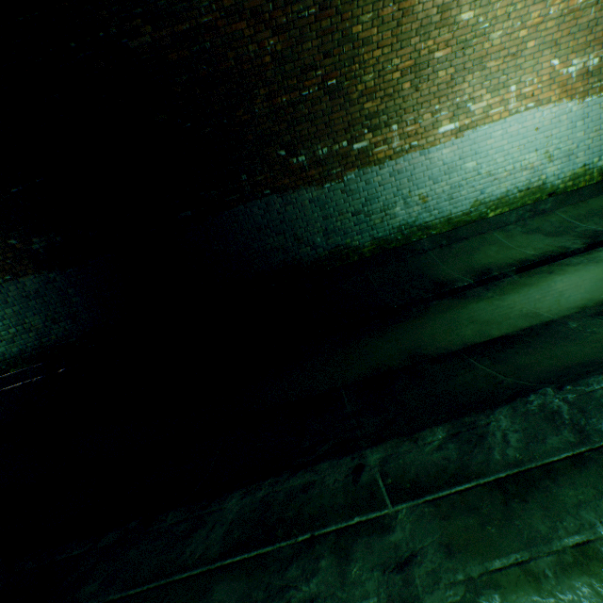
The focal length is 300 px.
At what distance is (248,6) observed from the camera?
12.8 ft

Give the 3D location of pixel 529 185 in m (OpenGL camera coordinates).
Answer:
(4.41, 2.26, -5.84)

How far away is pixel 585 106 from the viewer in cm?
553

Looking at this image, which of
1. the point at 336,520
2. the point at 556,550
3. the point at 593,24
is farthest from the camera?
the point at 593,24

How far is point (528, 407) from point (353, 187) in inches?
186

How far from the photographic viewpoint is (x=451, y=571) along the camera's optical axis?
3.80 ft

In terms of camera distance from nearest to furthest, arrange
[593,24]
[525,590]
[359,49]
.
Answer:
[525,590] < [359,49] < [593,24]

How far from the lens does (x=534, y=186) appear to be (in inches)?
231

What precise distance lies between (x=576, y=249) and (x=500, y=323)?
8.12ft

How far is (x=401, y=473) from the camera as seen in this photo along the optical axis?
1.61 meters

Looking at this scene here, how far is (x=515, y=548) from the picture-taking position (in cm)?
116

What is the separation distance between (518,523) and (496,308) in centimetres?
327

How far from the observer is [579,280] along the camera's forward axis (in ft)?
13.0

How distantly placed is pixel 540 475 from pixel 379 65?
577cm

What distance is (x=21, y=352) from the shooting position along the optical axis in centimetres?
597

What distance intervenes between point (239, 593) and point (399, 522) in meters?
0.76

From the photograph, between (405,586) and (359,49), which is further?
(359,49)

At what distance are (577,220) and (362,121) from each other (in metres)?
4.30

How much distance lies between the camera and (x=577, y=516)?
3.93ft

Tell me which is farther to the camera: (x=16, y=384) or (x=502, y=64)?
(x=16, y=384)

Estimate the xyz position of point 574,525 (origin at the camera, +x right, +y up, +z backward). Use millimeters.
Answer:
(1064, -873, -1176)

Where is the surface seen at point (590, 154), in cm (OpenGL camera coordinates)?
(553, 282, -577)

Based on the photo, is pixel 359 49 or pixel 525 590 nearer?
pixel 525 590
